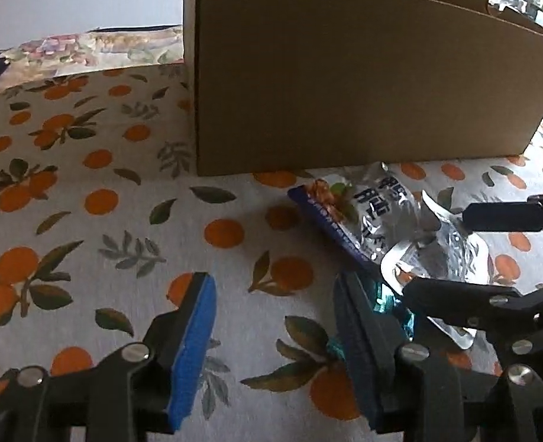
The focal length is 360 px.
I'd like the distance from the camera to the big brown cardboard box near column 356, row 94. No need to be exact. Spell it out.
=> nineteen centimetres
Is the spot at pixel column 292, row 180 nearer to the point the photo was taken from than the cloth near column 90, row 224? Yes or no?
=> no
What is the distance between the camera and the spot at pixel column 189, row 185? No need to be exact. Spell it out.
=> twenty-one centimetres
Give me the depth of the spot at pixel column 430, row 170. No need to be exact. Spell it out.
=> twenty-five centimetres
Range to the spot at pixel column 47, row 28? No need to be exact. Spell it out.
=> one hundred forty-six centimetres
Please tell me the depth of the spot at pixel column 186, row 284 as seen from the camera. No need to be exact. Spell it out.
=> sixteen centimetres
Is the camera closer to the spot at pixel column 25, row 95 than to the spot at pixel column 344, row 6? Yes or no?
=> no
